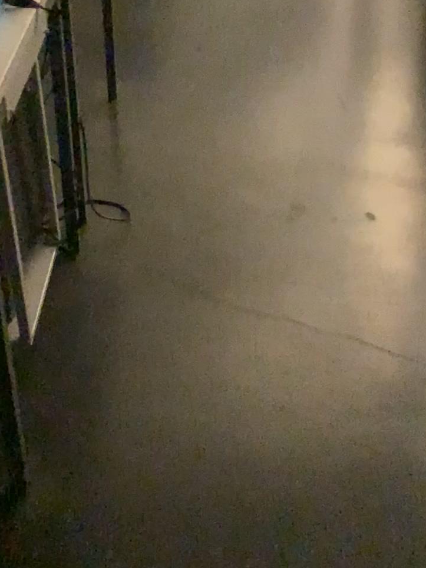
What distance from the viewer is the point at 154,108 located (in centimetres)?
302

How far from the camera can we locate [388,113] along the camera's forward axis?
298 cm

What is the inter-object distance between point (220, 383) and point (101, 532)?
429mm

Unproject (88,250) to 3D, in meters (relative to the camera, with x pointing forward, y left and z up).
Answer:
(2.37, 0.31, 0.08)

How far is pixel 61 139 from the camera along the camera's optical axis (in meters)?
2.24

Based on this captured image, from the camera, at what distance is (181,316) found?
216cm

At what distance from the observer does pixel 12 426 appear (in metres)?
1.71

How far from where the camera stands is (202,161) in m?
2.74

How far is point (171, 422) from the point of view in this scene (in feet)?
6.20

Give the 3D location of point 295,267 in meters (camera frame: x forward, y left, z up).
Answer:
(2.31, -0.20, 0.04)

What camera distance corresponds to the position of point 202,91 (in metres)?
3.11

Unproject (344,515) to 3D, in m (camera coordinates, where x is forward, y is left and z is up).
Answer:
(1.71, -0.23, -0.40)

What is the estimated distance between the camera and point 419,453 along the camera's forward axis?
1.82 m
